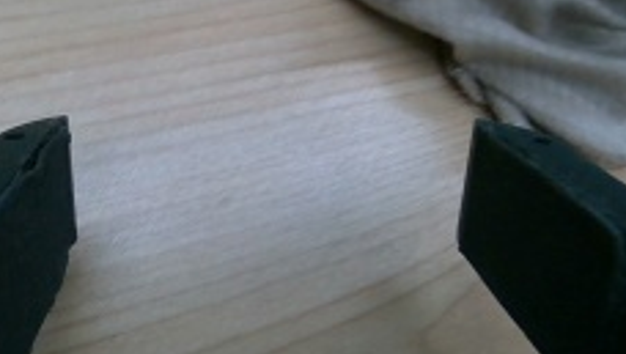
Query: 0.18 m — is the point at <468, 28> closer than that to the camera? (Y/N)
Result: Y
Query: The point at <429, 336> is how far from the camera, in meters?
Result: 0.116
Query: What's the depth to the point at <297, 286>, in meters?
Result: 0.113
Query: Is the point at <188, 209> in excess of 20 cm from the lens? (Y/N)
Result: N
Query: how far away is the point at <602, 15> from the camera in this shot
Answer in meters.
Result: 0.138
